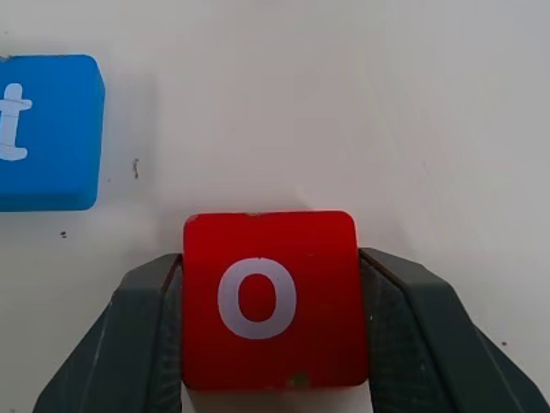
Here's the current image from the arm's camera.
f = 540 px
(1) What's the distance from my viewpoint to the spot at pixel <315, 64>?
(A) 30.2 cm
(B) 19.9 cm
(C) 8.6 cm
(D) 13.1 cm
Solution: (D) 13.1 cm
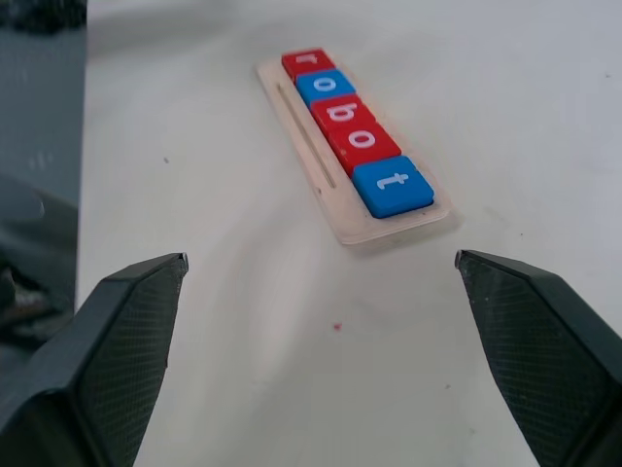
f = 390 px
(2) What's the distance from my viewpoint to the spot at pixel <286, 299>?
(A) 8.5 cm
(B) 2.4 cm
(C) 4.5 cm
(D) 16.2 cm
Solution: (D) 16.2 cm
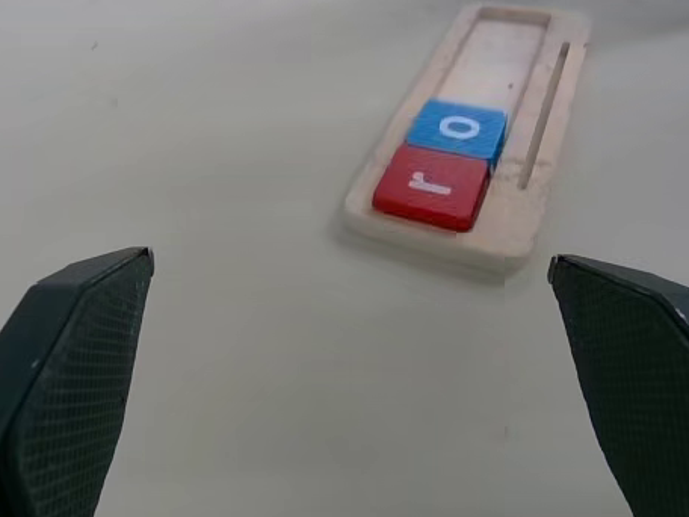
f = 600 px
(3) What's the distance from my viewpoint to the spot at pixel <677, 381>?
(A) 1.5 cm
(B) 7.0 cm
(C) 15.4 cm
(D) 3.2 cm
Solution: (B) 7.0 cm
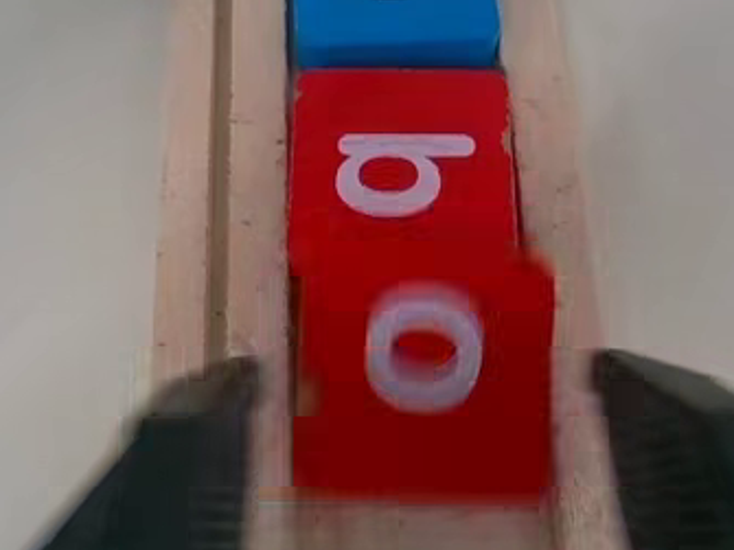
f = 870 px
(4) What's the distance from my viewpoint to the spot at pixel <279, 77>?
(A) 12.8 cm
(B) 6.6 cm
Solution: (A) 12.8 cm
